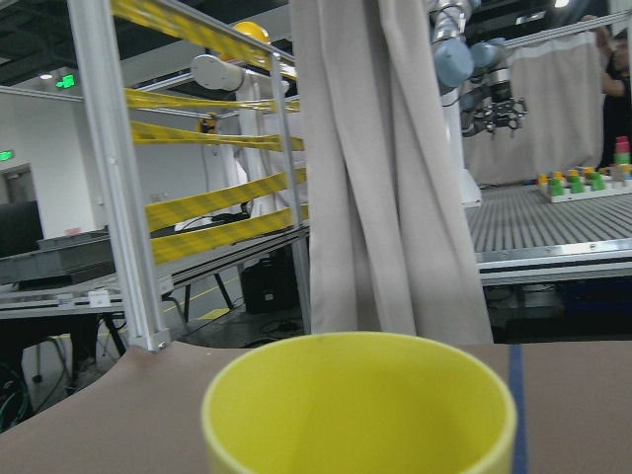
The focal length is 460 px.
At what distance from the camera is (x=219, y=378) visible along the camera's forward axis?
13.0 centimetres

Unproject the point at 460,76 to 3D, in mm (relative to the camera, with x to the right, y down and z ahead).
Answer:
(406, -460, 1294)

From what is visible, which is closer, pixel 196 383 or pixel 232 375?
pixel 232 375

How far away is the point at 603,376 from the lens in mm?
318

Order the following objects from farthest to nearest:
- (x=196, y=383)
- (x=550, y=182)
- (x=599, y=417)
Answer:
(x=550, y=182) > (x=196, y=383) > (x=599, y=417)

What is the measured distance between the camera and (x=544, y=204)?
1.654 meters

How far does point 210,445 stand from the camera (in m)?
0.112

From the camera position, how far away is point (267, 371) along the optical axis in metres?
0.143

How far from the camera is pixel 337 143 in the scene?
978 millimetres

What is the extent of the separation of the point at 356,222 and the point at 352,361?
33.78 inches

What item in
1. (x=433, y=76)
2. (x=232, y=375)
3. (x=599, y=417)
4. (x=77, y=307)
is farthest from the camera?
(x=77, y=307)

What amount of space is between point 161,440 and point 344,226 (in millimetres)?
706

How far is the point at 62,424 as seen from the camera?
15.18 inches

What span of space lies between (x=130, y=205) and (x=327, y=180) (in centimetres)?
53.8

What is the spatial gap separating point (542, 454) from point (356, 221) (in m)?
0.770

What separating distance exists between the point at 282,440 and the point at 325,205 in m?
0.864

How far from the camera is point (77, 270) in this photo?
5.302 ft

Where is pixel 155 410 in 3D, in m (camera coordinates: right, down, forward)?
(-0.135, 0.143, 0.384)

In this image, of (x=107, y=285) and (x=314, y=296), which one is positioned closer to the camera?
(x=314, y=296)

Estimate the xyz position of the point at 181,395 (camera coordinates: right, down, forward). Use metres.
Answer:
(-0.119, 0.138, 0.405)

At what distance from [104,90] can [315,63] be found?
22.48 inches

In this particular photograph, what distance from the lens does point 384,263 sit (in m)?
0.937

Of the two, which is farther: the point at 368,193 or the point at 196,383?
the point at 368,193
